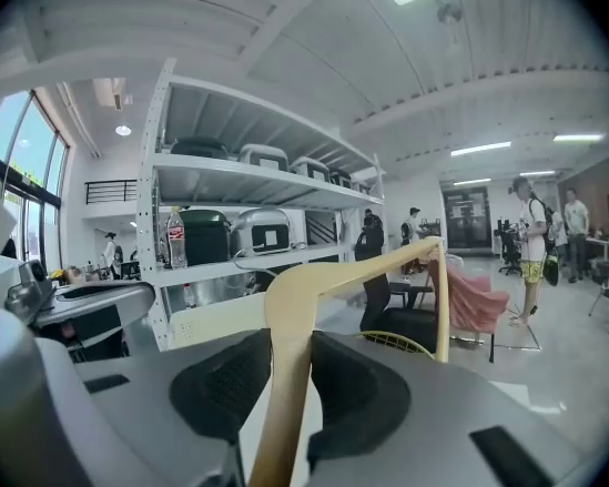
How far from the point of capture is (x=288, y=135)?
1.073 meters

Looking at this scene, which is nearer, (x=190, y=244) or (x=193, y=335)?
(x=193, y=335)

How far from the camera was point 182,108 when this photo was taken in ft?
1.986

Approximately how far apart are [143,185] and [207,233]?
1.045ft

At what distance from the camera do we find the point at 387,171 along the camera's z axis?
412.7 cm

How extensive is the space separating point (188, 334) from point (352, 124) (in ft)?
10.408

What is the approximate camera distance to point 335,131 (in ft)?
6.830

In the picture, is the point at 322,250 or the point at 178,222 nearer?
the point at 178,222

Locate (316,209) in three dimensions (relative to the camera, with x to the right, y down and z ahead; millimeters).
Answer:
(134, -375, 1808)

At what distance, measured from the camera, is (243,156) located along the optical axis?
2.775 ft

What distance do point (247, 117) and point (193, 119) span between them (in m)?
0.316

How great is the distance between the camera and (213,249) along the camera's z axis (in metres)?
0.674

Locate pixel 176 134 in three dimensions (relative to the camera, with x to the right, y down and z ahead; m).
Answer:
(-0.792, -0.700, 0.788)

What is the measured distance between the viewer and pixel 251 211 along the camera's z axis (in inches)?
34.82

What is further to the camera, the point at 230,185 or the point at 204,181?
the point at 230,185

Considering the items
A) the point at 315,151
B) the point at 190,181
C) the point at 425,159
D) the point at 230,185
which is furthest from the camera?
the point at 425,159

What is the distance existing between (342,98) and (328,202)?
1.558m

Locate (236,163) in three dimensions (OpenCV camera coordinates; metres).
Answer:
(-0.282, -0.340, 0.639)

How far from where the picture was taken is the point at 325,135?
1.098 meters

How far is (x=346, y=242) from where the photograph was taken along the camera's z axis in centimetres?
210.6

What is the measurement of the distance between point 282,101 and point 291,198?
1354mm

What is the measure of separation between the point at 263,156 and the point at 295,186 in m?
0.276

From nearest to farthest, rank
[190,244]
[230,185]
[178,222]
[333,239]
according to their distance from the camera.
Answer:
[178,222]
[190,244]
[230,185]
[333,239]
